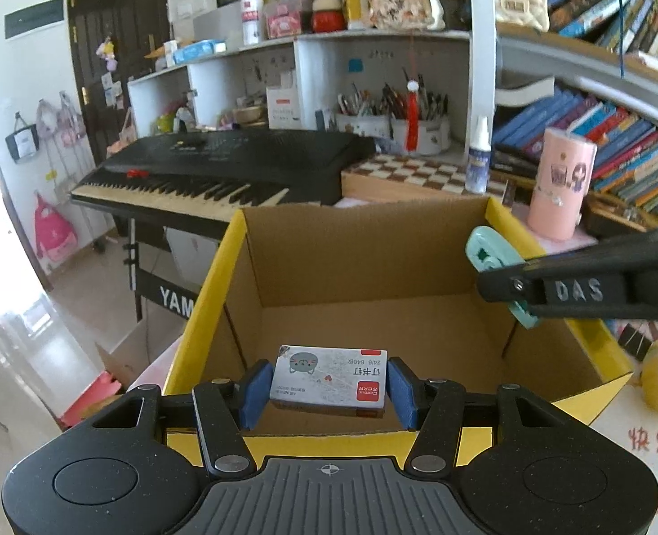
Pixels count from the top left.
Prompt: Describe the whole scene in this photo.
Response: A black gripper is in front of an open cardboard box with yellow edges, and another black arm marked DAS reaches in from the right with a teal item. Behind the box are an electronic keyboard on a stand, a checkered board, a pink canister and shelves filled with books and household items. On the left are a dark door, bags hanging on the wall and a shiny tiled floor.

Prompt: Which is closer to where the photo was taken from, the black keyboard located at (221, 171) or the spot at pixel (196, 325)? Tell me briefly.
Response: That would be the spot at pixel (196, 325).

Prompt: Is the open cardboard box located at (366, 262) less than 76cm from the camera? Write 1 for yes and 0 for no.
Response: 1

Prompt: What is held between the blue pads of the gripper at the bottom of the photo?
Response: A small white box with a grey cartoon animal face and red marks

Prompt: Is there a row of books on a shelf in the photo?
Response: Yes, on the right.

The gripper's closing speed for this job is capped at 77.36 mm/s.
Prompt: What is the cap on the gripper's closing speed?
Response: 77.36 mm/s

